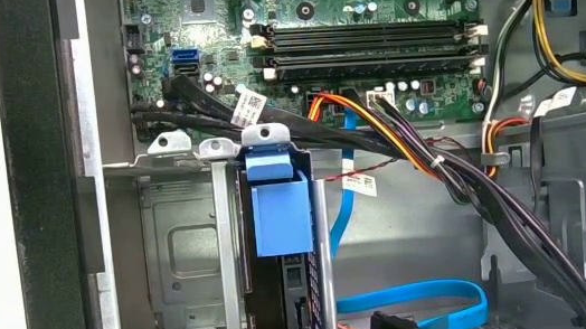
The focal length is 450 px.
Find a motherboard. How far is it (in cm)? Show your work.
Location: (289, 13)
Edges: (124, 24), (479, 24)
Apparent size = 479 - 124 = 355 px
Physical size ≈ 23.7 cm
Depth = focal length · physical size / apparent size = 450 · 23.7 / 355 = 30.0 cm
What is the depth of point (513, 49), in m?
0.327
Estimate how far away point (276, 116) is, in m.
0.235
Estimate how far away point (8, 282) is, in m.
0.308
